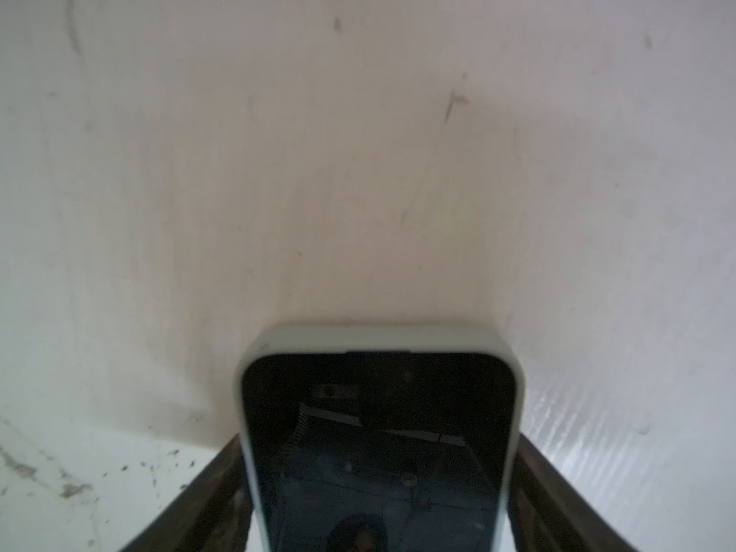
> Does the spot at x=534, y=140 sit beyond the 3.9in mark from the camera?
No.
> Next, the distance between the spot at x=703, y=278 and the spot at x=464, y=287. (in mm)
It's about 60mm.
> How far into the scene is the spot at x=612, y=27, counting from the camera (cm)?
6.0cm from the camera.
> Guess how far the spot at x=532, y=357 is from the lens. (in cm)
8.5cm from the camera.
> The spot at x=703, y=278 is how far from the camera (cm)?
7.5cm from the camera.
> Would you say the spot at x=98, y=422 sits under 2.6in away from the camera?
No.
